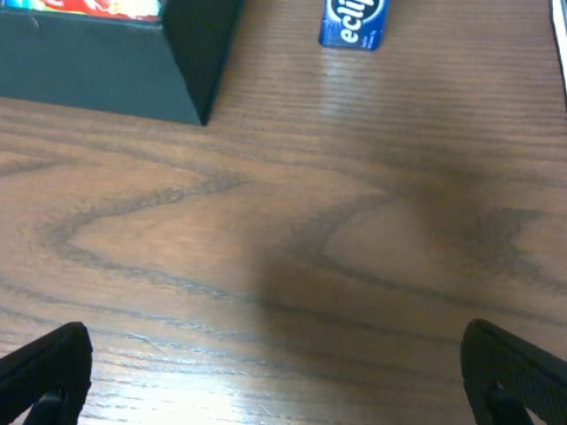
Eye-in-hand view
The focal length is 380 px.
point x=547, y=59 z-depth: 23.7 centimetres
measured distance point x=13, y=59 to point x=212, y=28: 10.8 centimetres
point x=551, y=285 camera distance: 19.2 centimetres
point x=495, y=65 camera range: 23.6 centimetres
